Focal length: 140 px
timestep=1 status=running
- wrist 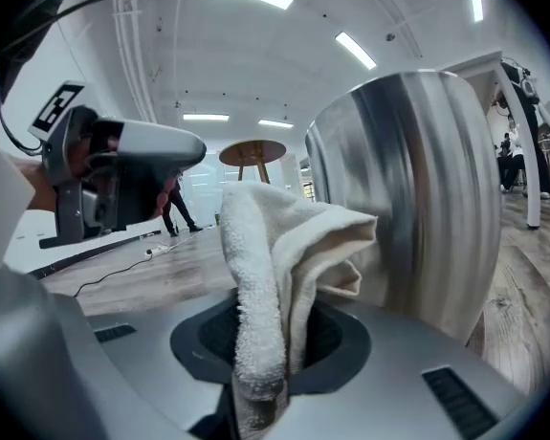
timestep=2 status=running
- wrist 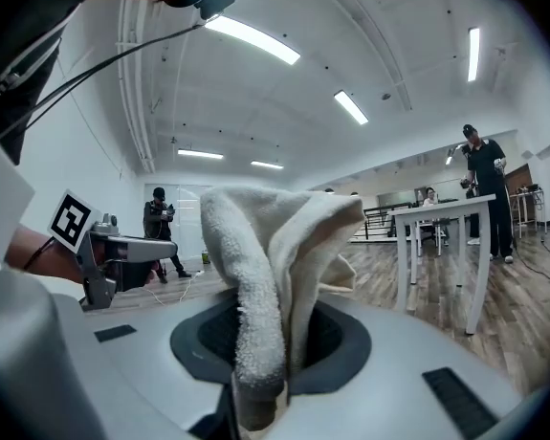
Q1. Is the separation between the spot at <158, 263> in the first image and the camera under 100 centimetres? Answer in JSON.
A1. {"answer": true}

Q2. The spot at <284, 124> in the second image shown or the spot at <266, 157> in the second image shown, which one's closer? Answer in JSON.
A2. {"answer": "spot at <284, 124> in the second image shown"}

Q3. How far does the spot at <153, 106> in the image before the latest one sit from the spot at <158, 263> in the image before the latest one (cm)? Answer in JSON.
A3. {"answer_cm": 438}

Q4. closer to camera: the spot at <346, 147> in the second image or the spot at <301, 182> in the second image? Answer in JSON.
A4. {"answer": "spot at <346, 147> in the second image"}

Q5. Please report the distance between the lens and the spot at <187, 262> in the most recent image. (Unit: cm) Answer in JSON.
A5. {"answer_cm": 354}

